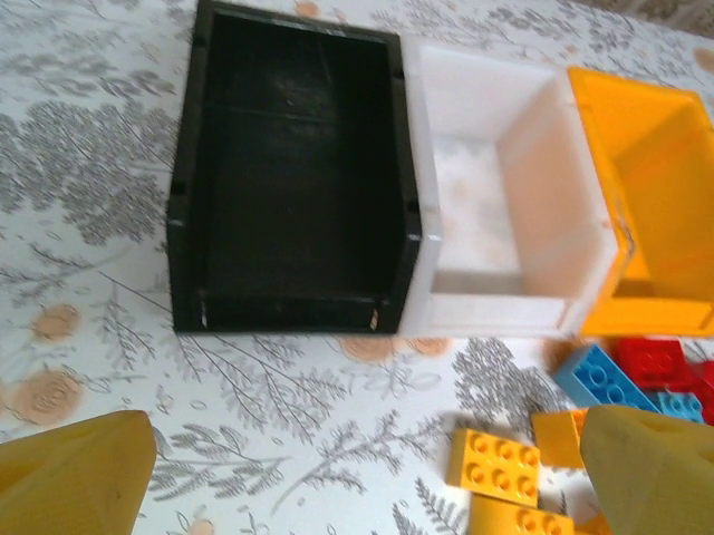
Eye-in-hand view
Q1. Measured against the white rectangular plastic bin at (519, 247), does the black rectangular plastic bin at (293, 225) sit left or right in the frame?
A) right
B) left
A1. B

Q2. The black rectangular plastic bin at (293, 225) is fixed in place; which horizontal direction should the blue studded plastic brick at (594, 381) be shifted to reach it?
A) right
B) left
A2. B

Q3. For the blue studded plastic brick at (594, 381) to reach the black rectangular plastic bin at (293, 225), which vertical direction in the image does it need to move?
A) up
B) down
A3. A

